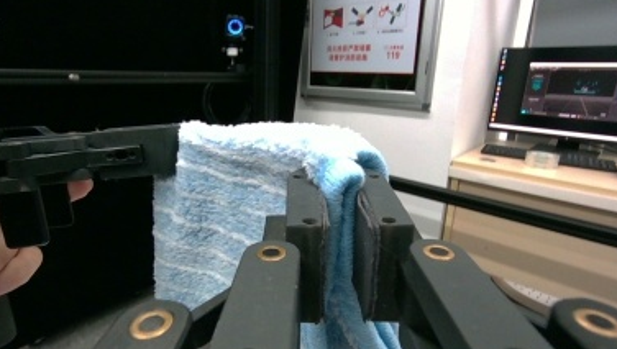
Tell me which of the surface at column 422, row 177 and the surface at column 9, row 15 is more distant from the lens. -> the surface at column 422, row 177
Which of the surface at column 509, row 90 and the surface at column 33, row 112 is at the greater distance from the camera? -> the surface at column 509, row 90
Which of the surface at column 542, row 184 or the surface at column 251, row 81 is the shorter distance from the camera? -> the surface at column 542, row 184
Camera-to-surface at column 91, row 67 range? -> 41.7 inches
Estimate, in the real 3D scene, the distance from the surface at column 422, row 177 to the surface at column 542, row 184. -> 15.9 inches
